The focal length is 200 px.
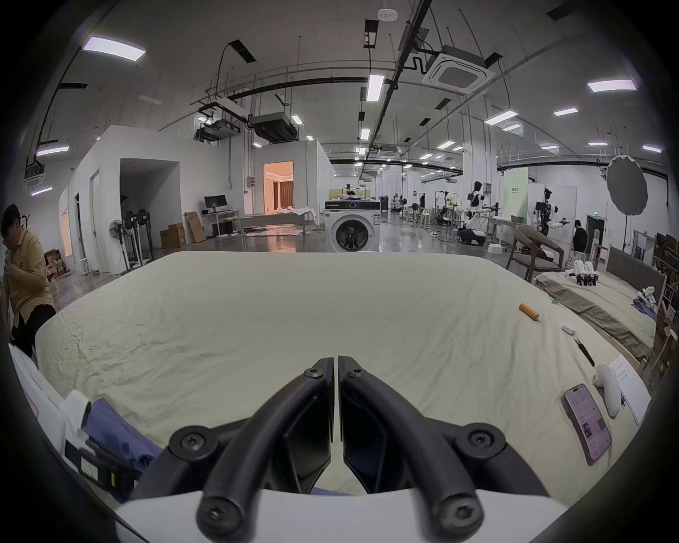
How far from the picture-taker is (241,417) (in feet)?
0.67

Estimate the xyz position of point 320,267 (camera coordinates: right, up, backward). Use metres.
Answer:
(-0.076, 0.019, -0.783)

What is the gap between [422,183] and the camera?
7.13m

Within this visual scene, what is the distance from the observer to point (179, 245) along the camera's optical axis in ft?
13.52

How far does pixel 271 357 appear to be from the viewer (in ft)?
1.06

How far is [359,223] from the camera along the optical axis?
2.06m

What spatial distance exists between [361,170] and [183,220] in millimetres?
6377

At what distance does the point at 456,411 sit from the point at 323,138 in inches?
389.88

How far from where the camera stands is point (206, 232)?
509.9cm

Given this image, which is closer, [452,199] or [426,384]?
[426,384]

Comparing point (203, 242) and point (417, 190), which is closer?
point (203, 242)

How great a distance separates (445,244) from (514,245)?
252.5cm

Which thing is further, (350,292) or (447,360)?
(350,292)

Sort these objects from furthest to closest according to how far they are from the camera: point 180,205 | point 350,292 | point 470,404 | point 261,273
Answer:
point 180,205
point 261,273
point 350,292
point 470,404

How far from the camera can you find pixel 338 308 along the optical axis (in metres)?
0.49

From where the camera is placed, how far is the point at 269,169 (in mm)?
6429

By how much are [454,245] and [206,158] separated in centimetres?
718.5

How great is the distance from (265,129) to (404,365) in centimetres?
652.7

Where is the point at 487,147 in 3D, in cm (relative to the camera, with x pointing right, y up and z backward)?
(498.7, 419.1, -469.0)

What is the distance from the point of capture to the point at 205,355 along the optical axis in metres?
0.30

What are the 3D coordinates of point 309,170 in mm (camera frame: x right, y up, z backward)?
(-1020, 3407, -6166)

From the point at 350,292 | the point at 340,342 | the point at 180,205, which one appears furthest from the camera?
the point at 180,205

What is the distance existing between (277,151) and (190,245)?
4.20 m
